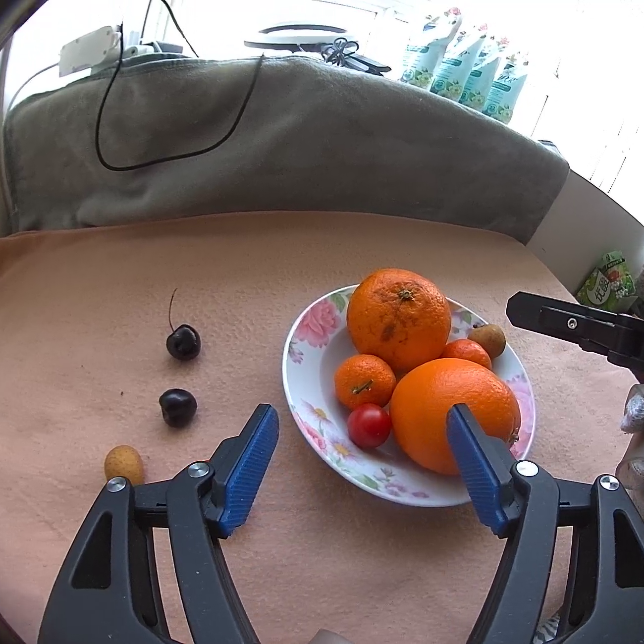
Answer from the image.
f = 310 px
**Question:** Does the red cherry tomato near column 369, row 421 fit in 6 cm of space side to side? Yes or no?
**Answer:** yes

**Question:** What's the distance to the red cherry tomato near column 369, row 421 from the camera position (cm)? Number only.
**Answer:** 16.0

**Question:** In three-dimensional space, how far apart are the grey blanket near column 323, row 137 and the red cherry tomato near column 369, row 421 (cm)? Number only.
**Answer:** 27.1

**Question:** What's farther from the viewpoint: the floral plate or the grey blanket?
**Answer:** grey blanket

